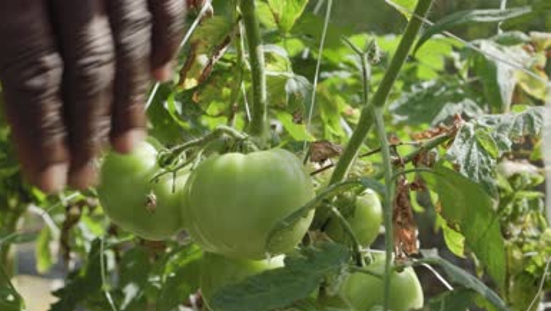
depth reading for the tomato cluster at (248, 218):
892 millimeters
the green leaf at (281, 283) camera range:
853 millimeters
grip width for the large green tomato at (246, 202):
79 millimeters
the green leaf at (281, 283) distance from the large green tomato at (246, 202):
64 millimeters
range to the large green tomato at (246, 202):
894 millimeters
